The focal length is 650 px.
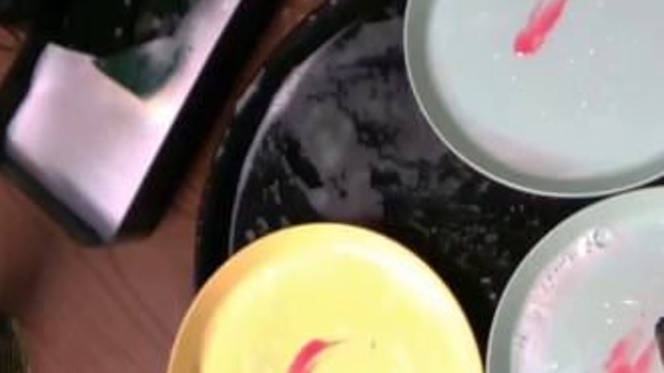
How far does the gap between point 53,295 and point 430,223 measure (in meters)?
0.306

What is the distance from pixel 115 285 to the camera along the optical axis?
0.487 metres

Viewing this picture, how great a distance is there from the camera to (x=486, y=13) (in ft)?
1.233

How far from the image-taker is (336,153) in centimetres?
42.4

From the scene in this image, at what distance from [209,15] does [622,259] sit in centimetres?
32.5

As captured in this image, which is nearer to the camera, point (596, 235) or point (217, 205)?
point (596, 235)

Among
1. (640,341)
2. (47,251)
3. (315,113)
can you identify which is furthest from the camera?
(47,251)

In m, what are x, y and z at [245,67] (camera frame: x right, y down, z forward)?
(-0.063, -0.087, 0.469)

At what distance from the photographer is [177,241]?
470 mm

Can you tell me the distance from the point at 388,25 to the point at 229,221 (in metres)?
0.170

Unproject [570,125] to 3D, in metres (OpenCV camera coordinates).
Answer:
(0.130, -0.034, 0.354)

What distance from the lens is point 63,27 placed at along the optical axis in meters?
0.388

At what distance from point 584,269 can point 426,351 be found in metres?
0.098

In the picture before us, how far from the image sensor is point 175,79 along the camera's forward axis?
1.585 ft

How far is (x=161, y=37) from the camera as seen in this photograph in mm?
495

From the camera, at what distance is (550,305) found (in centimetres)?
34.4

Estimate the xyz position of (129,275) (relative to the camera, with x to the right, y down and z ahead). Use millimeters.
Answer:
(-147, 64, 483)

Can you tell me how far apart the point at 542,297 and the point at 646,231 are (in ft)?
0.202

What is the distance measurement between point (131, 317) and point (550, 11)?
0.349 metres

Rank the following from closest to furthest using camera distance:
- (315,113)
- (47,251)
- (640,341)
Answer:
1. (640,341)
2. (315,113)
3. (47,251)

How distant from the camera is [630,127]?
1.110 ft

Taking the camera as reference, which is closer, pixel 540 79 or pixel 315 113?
pixel 540 79

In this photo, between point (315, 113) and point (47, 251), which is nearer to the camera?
point (315, 113)
